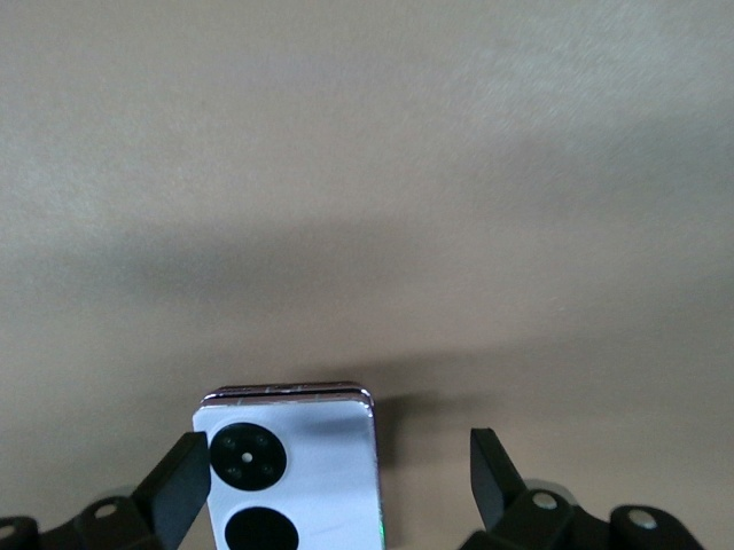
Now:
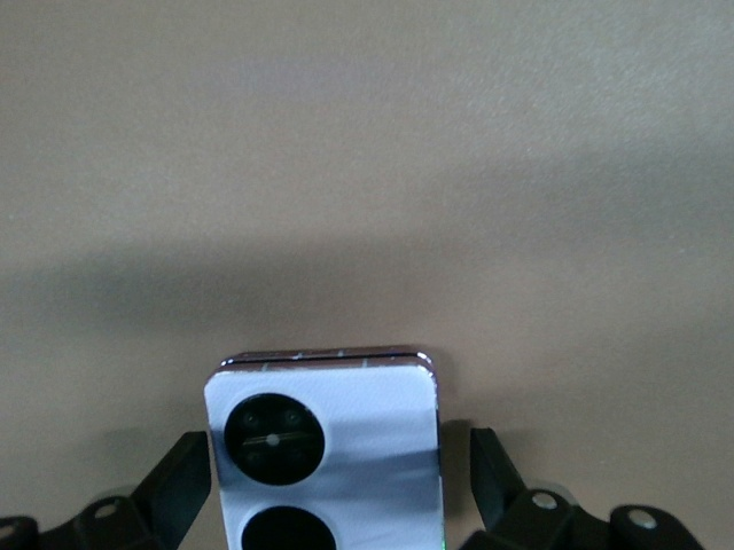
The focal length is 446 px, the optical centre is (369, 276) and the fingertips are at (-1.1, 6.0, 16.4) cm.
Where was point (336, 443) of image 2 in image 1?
[296, 459]
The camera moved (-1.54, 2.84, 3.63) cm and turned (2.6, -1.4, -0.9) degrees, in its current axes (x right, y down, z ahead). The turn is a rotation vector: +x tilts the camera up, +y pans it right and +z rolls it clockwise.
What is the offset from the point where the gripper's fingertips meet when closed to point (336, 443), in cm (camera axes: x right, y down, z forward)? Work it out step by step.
Same point in image 1: (296, 459)
Lens distortion: small
Corrected for the turn = (296, 459) rotated by (-2.6, 1.4, 0.9) degrees = (303, 481)
Shift in y = 481 − 443 = 38 px
Pixels from centre = 481 − 276 = 205 px
Depth = (focal length × move down − pixels from centre × move ahead) ÷ shift = (446 × 2.84 − 205 × 3.63) ÷ 38 = (1266.64 − 744.15) ÷ 38 = 522.49 ÷ 38 = 13.7 cm
Right of the camera = (x − centre x) × depth ÷ focal length = (336 − 369) × 13.7 ÷ 446 = -1.0 cm
Down from the camera = (y − centre y) × depth ÷ focal length = (443 − 276) × 13.7 ÷ 446 = 5.1 cm
From the fingertips = (right, down, depth) − fingertips = (-1.0, 5.1, 13.7) − (-1.1, 6.0, 16.4) = (0.1, -0.9, -2.7) cm
Would closing now pinch that exact spot? maybe
